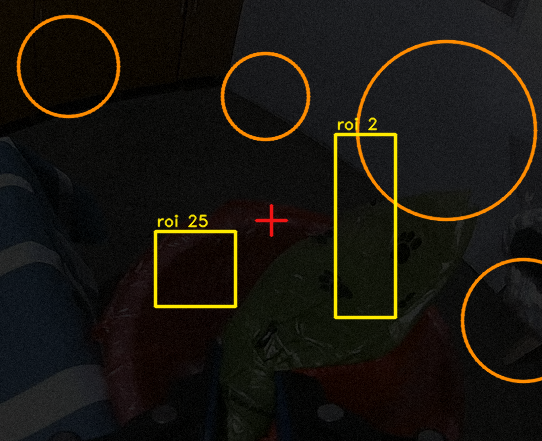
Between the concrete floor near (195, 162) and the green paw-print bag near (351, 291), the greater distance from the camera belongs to the concrete floor.
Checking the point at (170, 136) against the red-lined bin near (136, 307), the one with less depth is the red-lined bin near (136, 307).
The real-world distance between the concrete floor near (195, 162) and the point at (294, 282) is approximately one hundred twenty-three centimetres.
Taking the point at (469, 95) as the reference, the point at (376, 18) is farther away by sixteen centimetres.
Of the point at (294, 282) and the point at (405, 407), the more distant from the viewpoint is the point at (405, 407).
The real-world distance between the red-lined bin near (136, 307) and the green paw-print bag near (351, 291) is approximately fifteen centimetres.
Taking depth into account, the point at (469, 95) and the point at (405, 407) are one hundred twenty-two centimetres apart.
